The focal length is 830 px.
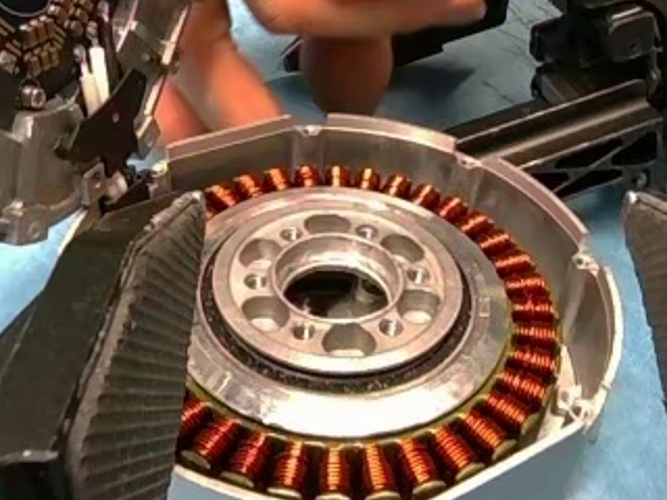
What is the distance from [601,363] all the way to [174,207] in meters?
0.070

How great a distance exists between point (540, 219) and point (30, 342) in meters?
0.107

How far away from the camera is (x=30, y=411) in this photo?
0.213ft

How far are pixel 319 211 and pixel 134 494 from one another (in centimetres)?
8.2

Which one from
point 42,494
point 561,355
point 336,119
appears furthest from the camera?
point 336,119

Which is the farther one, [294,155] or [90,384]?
[294,155]

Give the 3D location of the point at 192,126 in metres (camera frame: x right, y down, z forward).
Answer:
(-0.032, -0.029, 0.188)

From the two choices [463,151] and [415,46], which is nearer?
[463,151]

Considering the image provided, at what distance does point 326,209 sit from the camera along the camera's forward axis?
0.504 ft

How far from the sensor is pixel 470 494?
0.353 feet

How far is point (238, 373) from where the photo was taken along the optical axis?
12.6cm

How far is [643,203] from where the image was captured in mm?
95

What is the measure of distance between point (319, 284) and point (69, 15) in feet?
0.207

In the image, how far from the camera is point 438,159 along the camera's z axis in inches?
6.57

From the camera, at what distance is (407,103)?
0.786ft

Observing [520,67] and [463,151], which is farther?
[520,67]

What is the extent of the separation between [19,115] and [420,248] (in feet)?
0.229

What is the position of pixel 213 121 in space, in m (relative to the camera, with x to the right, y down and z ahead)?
(-0.027, -0.029, 0.185)

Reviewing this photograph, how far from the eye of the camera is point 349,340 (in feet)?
0.437

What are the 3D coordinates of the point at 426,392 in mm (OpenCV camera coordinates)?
(14, 21, 126)

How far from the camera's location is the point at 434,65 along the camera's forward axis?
0.256m

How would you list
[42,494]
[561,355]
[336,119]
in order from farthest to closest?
[336,119], [561,355], [42,494]
